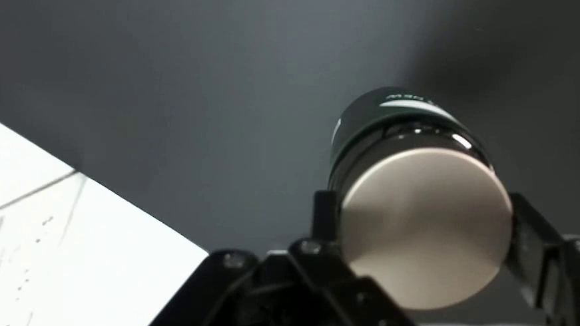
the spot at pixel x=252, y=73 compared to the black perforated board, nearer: no black perforated board in this image
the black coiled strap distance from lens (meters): not in the image
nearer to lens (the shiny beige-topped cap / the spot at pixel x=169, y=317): spot at pixel x=169, y=317
